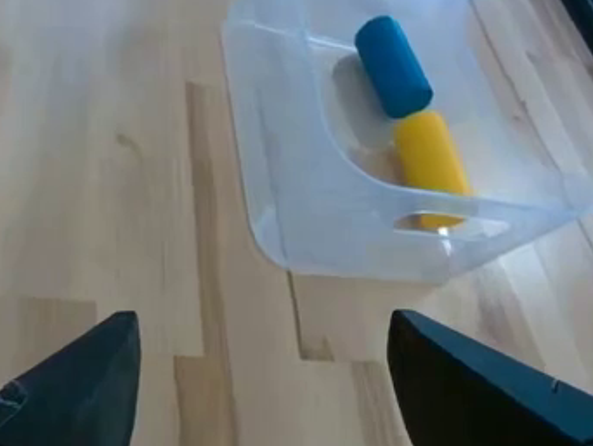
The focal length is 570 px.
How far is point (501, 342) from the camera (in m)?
0.299
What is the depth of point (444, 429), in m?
0.087
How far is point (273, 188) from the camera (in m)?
0.292
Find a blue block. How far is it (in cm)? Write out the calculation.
Pixel: (387, 56)
Edges: (370, 78), (415, 56)
Apparent size = √((415 - 370)² + (78 - 56)²) = 50 px
True size ≈ 2.9 cm
Distance from the camera = focal length × true size / apparent size = 570 × 2.9 / 50 = 33.1 cm
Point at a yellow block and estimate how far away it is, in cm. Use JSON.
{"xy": [432, 170], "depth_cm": 30.7}
